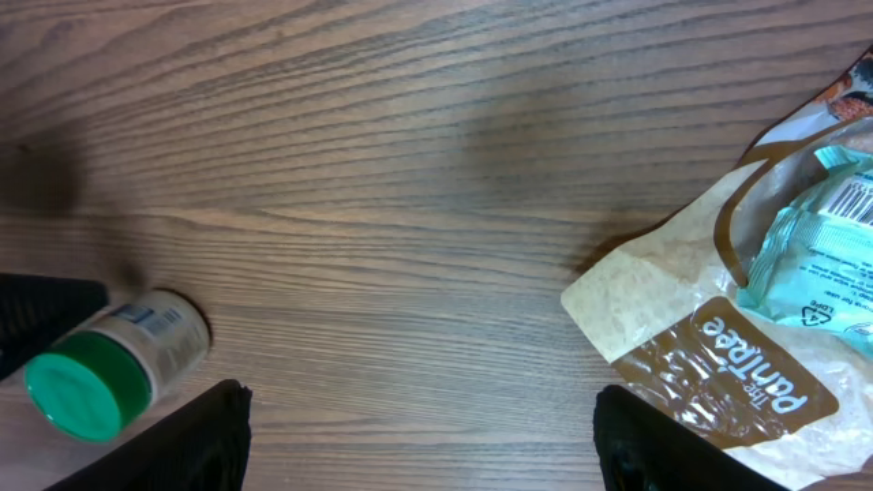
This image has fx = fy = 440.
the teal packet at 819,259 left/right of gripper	right
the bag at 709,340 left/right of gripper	right
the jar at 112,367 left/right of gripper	left
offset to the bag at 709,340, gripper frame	right 12.9 cm, down 5.5 cm, forward 9.7 cm
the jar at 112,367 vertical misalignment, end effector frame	down 10.0 cm
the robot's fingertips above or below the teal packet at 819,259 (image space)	below
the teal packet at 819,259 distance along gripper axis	8.6 cm
